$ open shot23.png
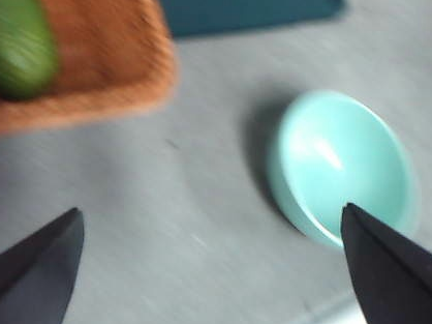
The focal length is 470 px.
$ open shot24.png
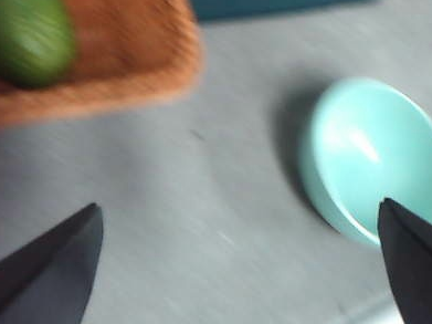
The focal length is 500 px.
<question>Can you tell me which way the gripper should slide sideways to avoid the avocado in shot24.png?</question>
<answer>Right.</answer>
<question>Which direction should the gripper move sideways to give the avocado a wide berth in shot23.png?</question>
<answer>Right.</answer>
